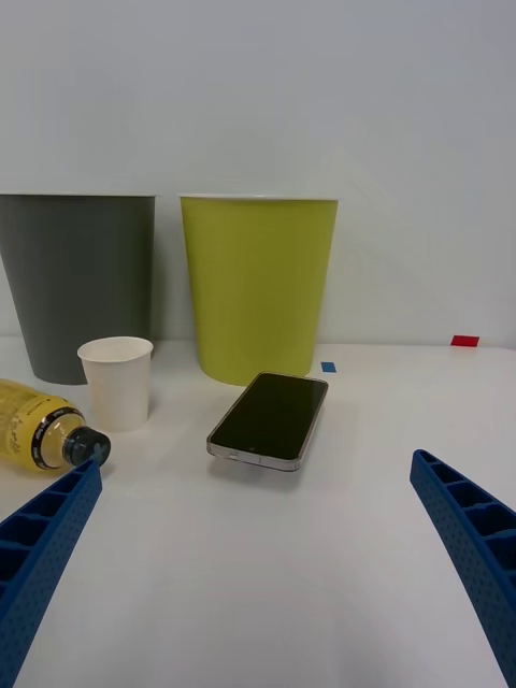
Using only one horizontal arrow key, which one, right or left, walks a crosshair from the yellow-labelled plastic bottle at [31, 428] onto the black smartphone at [271, 421]? Return JSON. -> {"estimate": "right"}
If the black smartphone at [271, 421] and the yellow-labelled plastic bottle at [31, 428] traded places, would the yellow-labelled plastic bottle at [31, 428] end up to the left or right of the black smartphone at [271, 421]? Return JSON. -> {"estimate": "right"}
After a vertical flip of this frame, where would the small white paper cup at [118, 378] appear: right or left? Return JSON. -> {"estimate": "left"}
